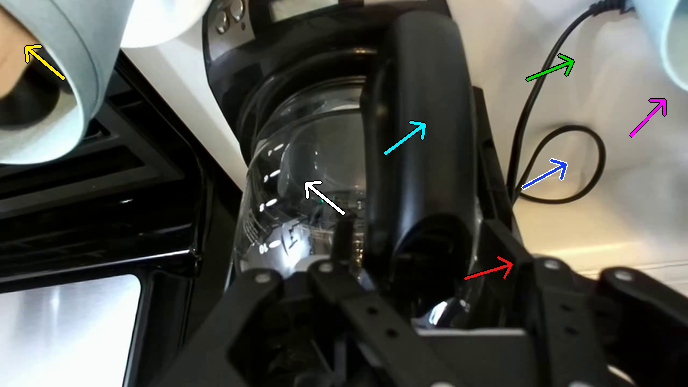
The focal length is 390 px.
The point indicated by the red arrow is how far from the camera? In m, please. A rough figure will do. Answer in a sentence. It's 0.14 metres away.
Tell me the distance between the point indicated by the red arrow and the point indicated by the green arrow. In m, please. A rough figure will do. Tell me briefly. ~0.21 metres
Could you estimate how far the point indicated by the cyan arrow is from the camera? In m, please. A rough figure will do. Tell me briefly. 0.14 metres from the camera.
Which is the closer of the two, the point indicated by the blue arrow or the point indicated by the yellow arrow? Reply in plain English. The point indicated by the yellow arrow, by the look of it.
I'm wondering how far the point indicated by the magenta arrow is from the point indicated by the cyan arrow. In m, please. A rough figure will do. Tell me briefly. ~0.28 metres
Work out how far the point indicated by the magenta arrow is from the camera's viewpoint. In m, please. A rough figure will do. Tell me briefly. 0.30 metres or so.
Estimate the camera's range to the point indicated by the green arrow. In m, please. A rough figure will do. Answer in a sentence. The depth is 0.28 metres.
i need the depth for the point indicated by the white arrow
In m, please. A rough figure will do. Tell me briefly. Around 0.22 metres.
